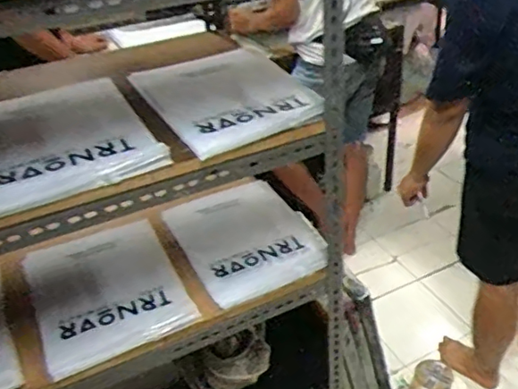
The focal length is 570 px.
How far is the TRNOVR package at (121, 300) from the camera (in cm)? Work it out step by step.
Endpoints: (47, 372), (198, 308)
Actual size ≈ 30.5 cm
Size in the image = √((198 - 47)² + (372 - 308)²) = 164 px
Depth = focal length × actual size / size in the image = 570 × 30.5 / 164 = 106.0 cm
